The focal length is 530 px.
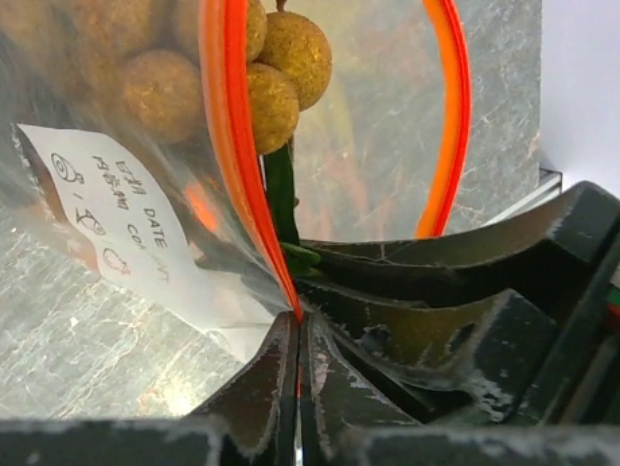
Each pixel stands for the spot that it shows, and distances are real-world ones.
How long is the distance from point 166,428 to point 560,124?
28.57 inches

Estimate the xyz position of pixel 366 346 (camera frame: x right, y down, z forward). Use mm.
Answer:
(14, 29, 133)

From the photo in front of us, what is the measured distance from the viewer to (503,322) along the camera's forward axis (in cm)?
9.9

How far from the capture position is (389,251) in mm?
162

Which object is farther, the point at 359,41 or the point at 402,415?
the point at 359,41

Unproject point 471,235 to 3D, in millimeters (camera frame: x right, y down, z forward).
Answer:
(44, 1, 144)

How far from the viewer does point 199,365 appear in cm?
42.1

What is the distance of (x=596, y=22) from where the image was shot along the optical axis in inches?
22.71

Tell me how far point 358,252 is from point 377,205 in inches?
13.31

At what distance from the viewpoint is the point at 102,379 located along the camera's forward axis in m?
0.371

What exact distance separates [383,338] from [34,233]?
0.873 ft

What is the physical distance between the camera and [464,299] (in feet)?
0.447

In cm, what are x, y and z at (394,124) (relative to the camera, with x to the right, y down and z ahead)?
(7.8, -9.9, 48.7)

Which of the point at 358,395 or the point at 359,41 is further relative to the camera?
the point at 359,41

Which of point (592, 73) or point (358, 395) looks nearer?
point (358, 395)

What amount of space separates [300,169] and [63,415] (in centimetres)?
25.4

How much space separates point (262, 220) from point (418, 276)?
49 millimetres

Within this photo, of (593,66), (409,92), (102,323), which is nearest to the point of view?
(102,323)

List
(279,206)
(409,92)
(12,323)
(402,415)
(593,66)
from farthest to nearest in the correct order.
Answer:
1. (593,66)
2. (409,92)
3. (12,323)
4. (279,206)
5. (402,415)

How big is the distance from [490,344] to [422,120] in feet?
1.438

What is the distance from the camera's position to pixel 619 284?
105mm

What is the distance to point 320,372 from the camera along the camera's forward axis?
9.6cm

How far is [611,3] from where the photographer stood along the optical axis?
558 mm
